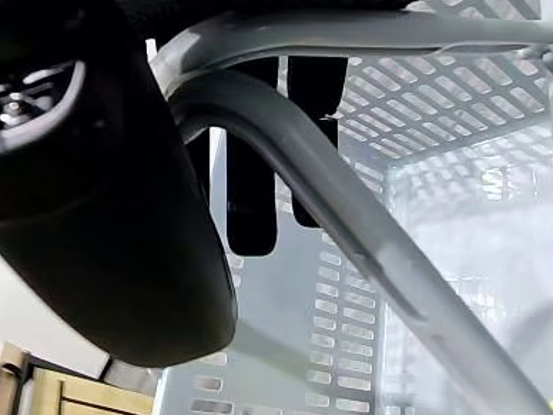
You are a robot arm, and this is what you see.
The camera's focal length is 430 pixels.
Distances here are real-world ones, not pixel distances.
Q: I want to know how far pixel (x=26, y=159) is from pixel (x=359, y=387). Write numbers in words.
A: Thirty-six centimetres.
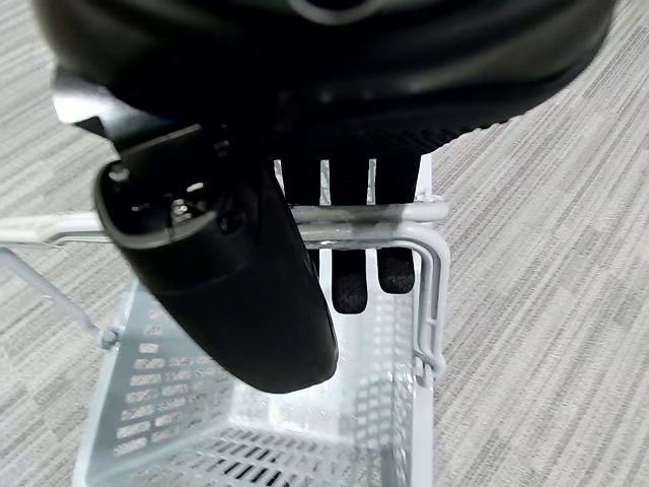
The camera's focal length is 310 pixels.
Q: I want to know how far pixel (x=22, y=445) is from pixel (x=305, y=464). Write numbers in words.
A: Fifty-seven centimetres.
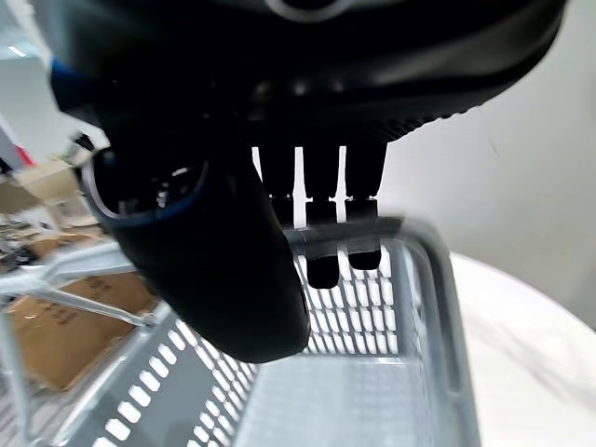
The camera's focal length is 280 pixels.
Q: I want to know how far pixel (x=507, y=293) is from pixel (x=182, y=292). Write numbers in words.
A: Forty-nine centimetres.
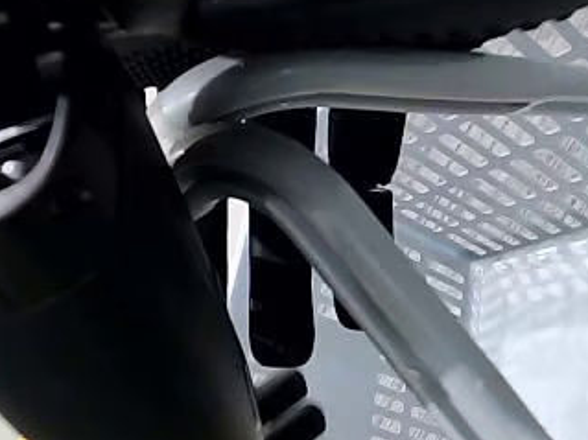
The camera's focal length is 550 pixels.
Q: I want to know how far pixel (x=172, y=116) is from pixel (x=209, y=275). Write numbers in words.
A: Three centimetres.
